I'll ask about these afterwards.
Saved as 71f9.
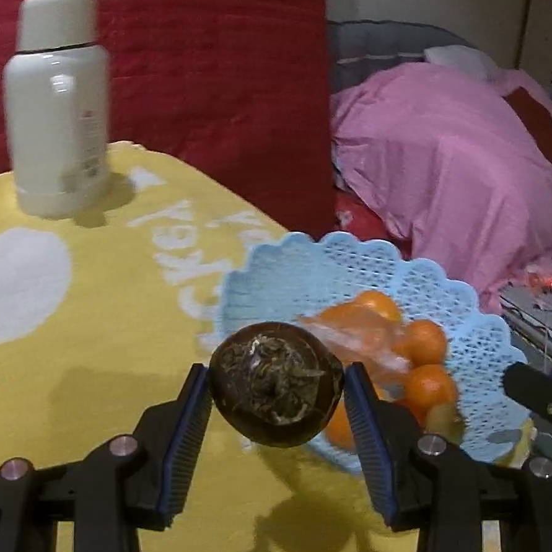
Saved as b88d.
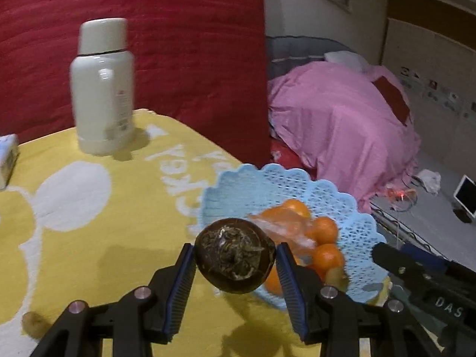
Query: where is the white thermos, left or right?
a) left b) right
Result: a
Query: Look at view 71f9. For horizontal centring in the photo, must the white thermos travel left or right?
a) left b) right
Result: b
